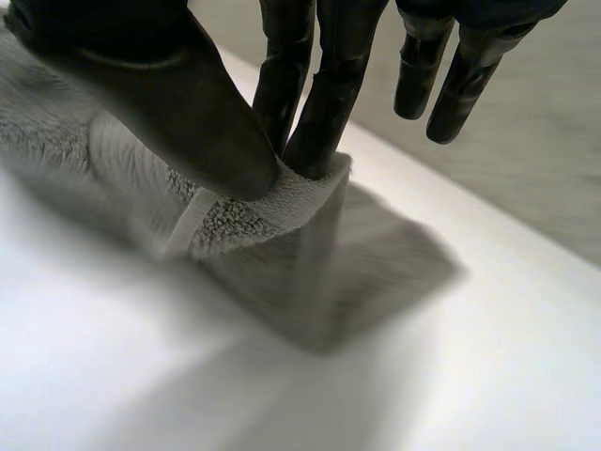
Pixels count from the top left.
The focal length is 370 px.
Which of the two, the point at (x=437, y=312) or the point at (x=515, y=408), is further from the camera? The point at (x=437, y=312), I'd say.
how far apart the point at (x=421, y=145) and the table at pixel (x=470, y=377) ~474 millimetres
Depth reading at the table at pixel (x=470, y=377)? 289 millimetres from the camera.
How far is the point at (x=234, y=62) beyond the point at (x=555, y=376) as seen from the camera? I'd say 506 millimetres.
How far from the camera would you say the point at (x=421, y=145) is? Maybe 673 millimetres.
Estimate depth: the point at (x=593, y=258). The camera is 555 millimetres from the point at (x=593, y=258).
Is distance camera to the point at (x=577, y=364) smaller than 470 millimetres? yes
